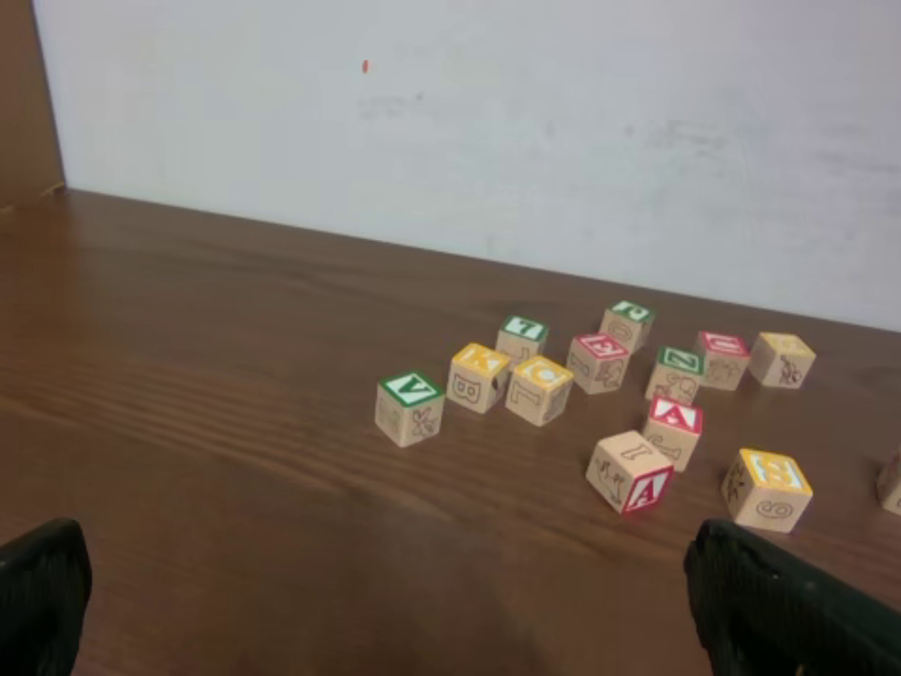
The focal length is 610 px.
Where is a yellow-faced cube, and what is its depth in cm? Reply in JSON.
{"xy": [781, 355], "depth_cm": 44.0}
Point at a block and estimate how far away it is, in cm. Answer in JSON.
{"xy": [764, 487], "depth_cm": 31.6}
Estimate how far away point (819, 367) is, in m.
0.487
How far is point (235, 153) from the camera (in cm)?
63.6
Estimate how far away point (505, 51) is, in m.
0.527
